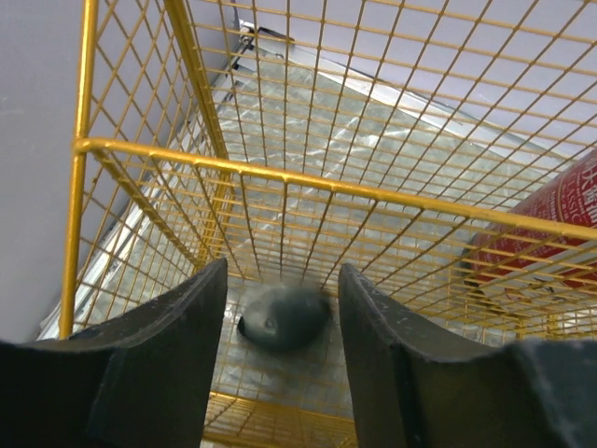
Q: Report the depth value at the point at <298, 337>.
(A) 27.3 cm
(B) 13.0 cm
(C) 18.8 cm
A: A
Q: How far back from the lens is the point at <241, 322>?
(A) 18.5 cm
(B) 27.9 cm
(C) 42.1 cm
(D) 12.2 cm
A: B
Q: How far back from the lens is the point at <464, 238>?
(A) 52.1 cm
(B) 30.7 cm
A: B
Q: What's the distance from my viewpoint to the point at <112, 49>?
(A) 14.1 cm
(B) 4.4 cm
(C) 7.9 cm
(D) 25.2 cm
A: D
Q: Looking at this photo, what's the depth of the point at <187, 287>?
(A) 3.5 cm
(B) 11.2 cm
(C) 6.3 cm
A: B
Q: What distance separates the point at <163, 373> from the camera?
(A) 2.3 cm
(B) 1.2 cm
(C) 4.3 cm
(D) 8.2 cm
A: D
